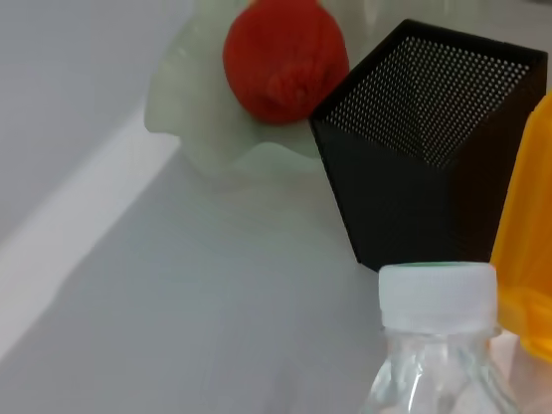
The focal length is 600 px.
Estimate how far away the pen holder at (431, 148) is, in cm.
30.2
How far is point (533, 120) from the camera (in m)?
0.20
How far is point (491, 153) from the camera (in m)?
0.24
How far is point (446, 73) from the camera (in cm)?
28.1
